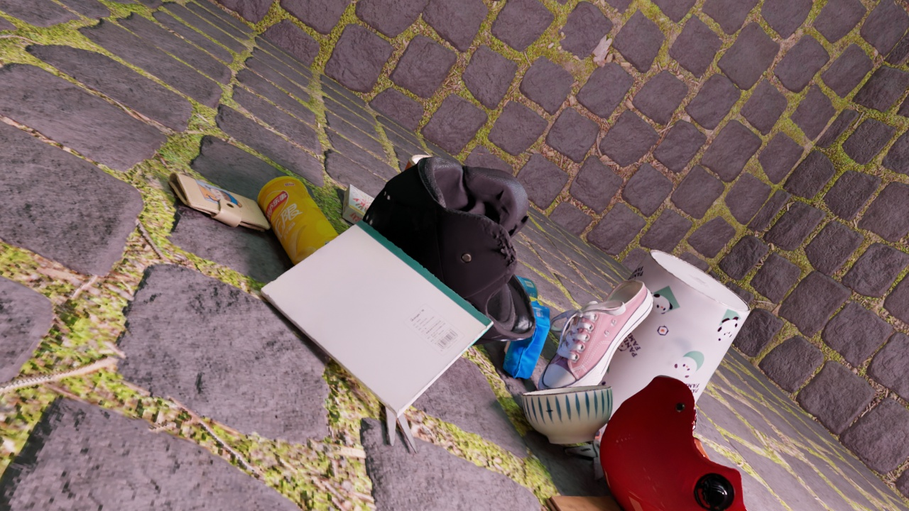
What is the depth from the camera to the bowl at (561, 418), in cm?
83.6
